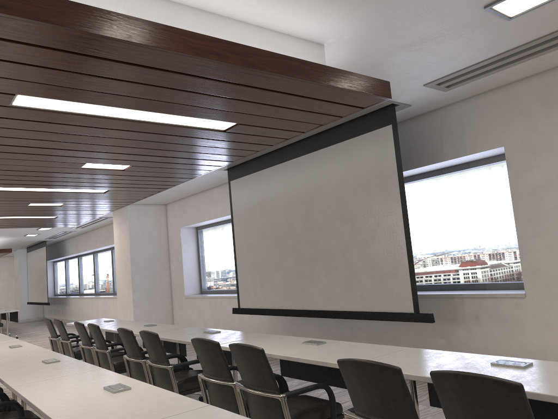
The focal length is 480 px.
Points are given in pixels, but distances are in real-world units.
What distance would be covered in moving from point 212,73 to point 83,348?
461 centimetres

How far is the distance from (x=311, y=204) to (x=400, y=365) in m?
3.43

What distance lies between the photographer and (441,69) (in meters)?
4.15

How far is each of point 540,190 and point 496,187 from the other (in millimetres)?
770

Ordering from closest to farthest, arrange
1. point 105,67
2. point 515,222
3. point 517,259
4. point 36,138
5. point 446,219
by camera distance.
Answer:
point 105,67
point 36,138
point 515,222
point 517,259
point 446,219

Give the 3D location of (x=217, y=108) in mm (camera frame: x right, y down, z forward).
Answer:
(-414, -675, 3237)

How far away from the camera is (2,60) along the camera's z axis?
2289mm

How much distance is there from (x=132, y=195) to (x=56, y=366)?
304 centimetres

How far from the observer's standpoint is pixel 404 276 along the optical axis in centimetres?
488

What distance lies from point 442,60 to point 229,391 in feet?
9.99

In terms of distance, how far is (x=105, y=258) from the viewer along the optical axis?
1508 centimetres

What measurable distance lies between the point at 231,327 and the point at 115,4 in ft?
22.4

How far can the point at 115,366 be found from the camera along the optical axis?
5266 mm

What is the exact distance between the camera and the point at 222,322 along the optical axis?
882 centimetres

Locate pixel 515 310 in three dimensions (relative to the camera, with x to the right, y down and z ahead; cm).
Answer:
(227, 97, 464)

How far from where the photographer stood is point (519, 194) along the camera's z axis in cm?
460

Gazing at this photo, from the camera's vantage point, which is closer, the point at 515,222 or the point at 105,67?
the point at 105,67

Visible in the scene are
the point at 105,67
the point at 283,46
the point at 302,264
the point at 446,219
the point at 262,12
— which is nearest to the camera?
the point at 105,67

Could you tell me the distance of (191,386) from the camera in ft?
13.6

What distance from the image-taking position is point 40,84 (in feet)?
8.51

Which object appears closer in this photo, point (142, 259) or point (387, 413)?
point (387, 413)

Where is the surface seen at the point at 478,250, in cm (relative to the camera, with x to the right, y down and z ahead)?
(222, 46, 538)
